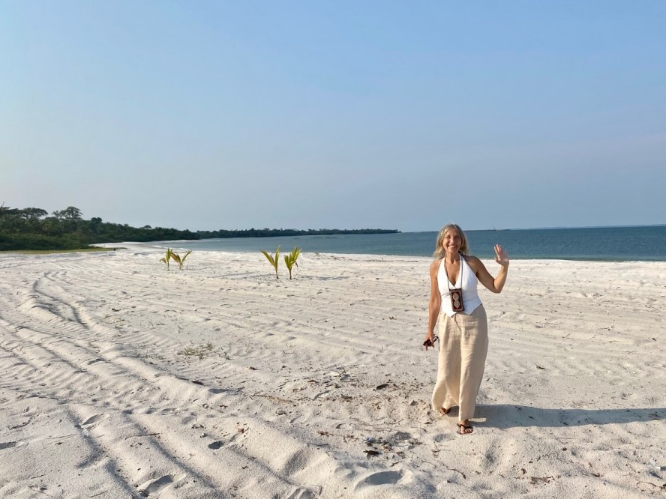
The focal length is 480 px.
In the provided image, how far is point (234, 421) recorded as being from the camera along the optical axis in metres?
3.33

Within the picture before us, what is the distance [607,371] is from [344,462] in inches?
121

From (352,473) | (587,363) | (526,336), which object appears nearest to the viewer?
(352,473)

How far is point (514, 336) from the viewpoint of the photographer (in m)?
5.87

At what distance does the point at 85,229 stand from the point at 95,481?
3233 inches

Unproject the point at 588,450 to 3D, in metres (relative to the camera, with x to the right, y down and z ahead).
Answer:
(1.51, 1.19, 2.81)

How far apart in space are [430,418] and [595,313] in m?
4.94

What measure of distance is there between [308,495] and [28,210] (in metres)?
80.7

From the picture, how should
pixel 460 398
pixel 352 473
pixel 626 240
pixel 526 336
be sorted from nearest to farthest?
pixel 352 473
pixel 460 398
pixel 526 336
pixel 626 240

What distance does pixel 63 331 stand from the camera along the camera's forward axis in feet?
21.6

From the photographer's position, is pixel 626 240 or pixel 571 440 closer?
pixel 571 440

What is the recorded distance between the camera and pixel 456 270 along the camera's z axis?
316 centimetres

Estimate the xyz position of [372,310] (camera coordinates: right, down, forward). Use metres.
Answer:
(0.64, 1.00, 7.79)

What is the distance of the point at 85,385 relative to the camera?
4249 millimetres

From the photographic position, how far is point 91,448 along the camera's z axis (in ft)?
9.65

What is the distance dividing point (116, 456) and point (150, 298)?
23.2 feet

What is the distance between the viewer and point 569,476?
253 cm

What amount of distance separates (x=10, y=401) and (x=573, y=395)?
4.44 m

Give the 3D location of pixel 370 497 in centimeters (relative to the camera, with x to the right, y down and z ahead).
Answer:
(19, 122, 235)

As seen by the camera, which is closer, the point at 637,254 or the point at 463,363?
the point at 463,363

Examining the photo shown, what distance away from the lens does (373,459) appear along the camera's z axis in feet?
9.04

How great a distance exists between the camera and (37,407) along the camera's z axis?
3654 millimetres
